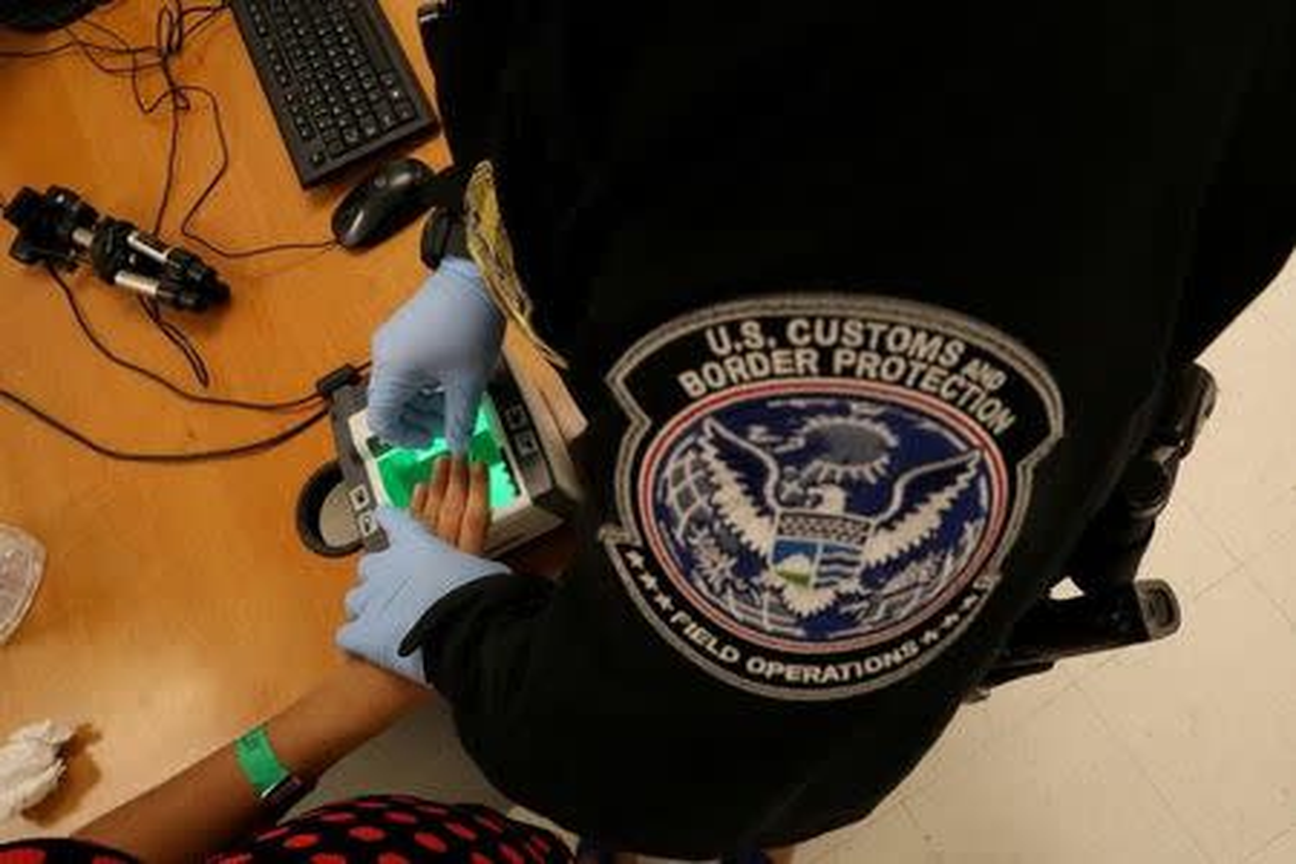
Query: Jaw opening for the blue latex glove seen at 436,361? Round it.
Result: 0.09 meters
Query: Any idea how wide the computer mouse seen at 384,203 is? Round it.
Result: 0.05 meters
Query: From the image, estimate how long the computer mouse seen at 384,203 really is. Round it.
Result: 0.10 meters
